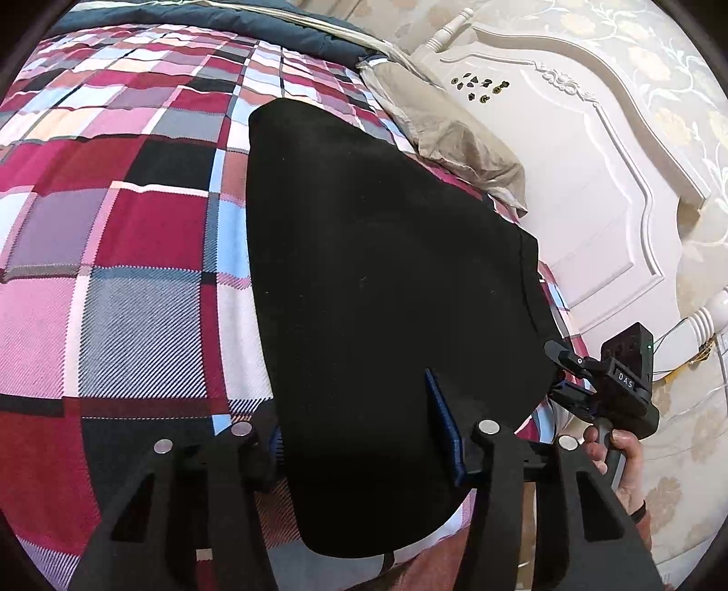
Of pixel (155, 147) and pixel (209, 400), which has the smaller depth? Return JSON.
Answer:
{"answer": "pixel (209, 400)"}
Estimate the camera's range to pixel (481, 78). Answer in cm. Return JSON.
Answer:
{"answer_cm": 70.9}
Next, the distance between pixel (481, 78) and pixel (209, 400). Answer in cm. Return JSON.
Answer:
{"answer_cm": 117.8}
Distance of pixel (175, 134) relative to pixel (155, 147) (cm)? Return JSON.
Answer:
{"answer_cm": 2.6}
how far apart pixel (503, 437) and pixel (492, 138)
Answer in cm. Return JSON.
Answer:
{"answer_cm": 66.0}
Quick one: pixel (175, 134) or pixel (492, 138), which is farther out from the camera? Return JSON.
Answer:
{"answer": "pixel (492, 138)"}
Quick one: depth of pixel (503, 437) (cm)? Return JSON.
Answer:
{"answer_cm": 6.9}
How far away does pixel (200, 312) sit from the point where this was shot (cm)? Return JSON.
Answer:
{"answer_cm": 10.9}
